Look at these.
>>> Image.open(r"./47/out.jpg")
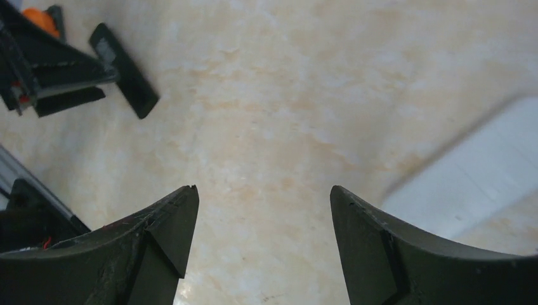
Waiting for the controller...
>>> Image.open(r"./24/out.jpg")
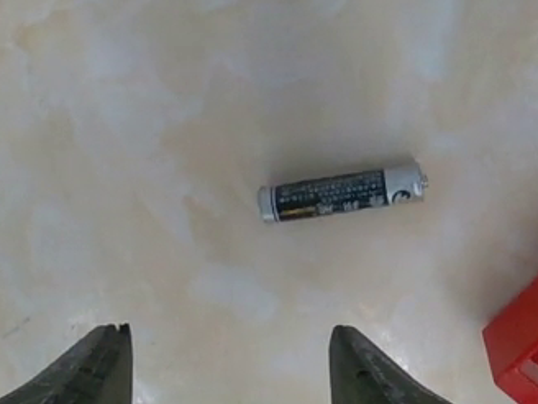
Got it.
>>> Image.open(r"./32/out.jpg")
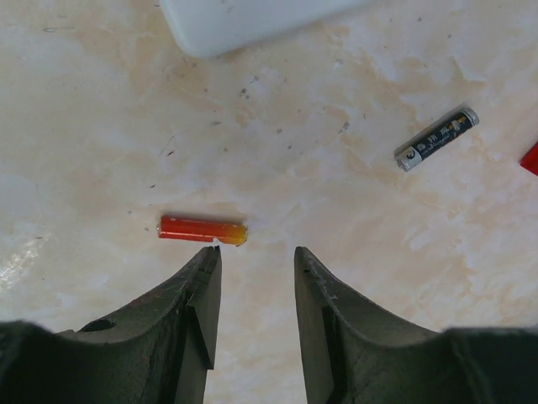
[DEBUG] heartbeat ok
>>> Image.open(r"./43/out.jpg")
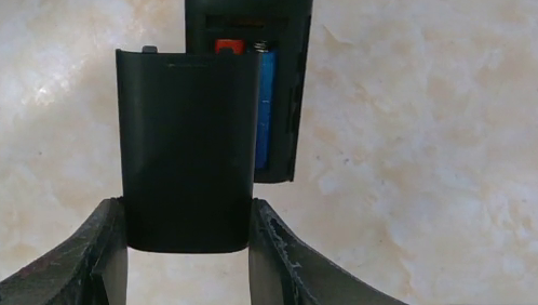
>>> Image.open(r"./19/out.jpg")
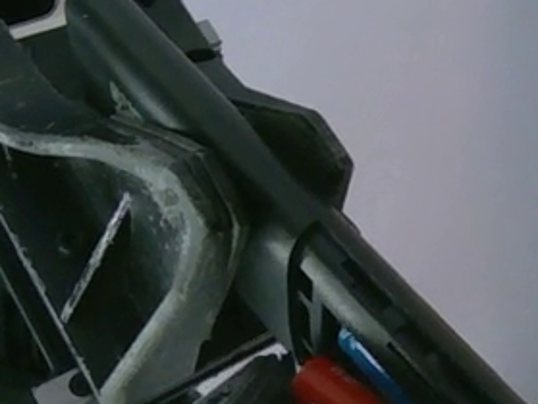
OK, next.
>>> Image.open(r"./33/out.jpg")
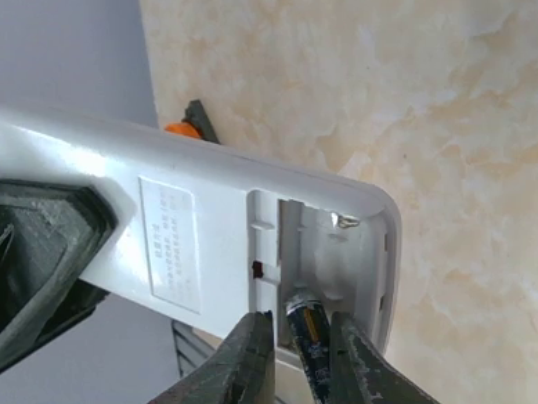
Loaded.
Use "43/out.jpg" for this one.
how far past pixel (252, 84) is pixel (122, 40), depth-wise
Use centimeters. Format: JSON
{"estimate_cm": 21}
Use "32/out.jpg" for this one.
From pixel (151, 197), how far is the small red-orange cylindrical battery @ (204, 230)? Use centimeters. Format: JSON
{"estimate_cm": 3}
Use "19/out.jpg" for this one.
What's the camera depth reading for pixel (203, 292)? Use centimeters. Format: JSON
{"estimate_cm": 15}
